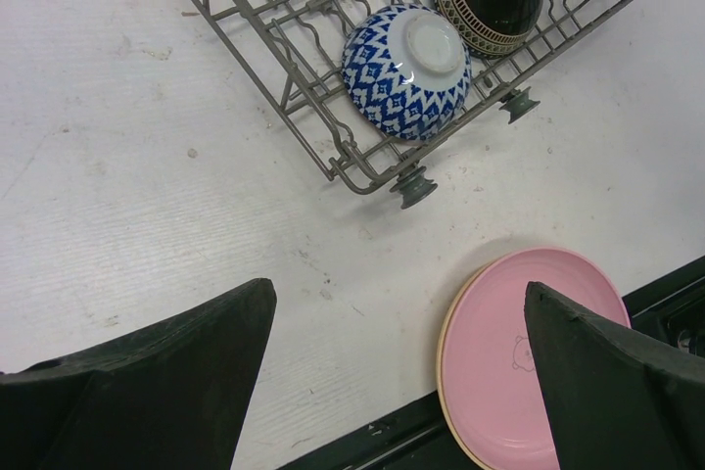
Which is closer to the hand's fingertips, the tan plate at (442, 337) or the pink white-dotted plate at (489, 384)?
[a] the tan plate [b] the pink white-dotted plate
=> [a]
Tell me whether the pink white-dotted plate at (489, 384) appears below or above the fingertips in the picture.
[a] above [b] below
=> [b]
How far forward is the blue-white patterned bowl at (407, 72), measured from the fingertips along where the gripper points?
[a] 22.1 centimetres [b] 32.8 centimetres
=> [a]
